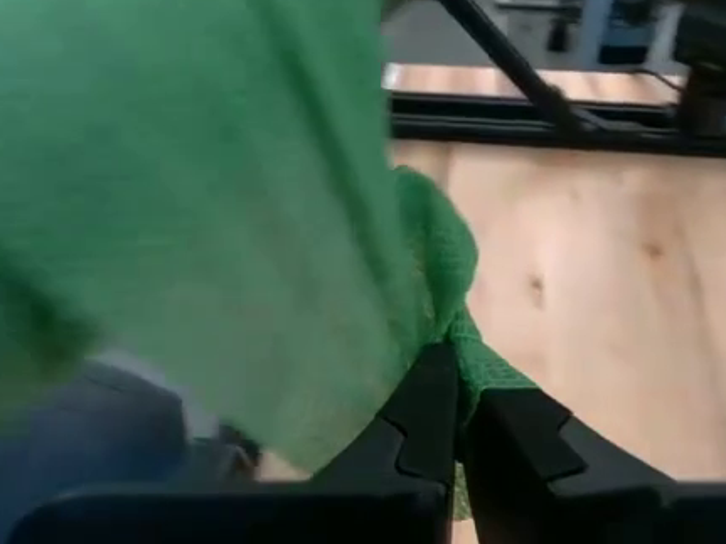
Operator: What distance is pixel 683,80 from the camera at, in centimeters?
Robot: 53.8 centimeters, roughly.
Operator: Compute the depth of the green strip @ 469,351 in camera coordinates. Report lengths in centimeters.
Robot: 9.9 centimeters from the camera.
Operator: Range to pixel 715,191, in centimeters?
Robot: Roughly 50.5 centimeters from the viewpoint.
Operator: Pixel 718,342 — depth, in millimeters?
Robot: It's 384 millimeters away.
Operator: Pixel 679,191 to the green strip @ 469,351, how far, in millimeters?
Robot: Around 511 millimeters.
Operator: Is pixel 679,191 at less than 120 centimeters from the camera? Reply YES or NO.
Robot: YES
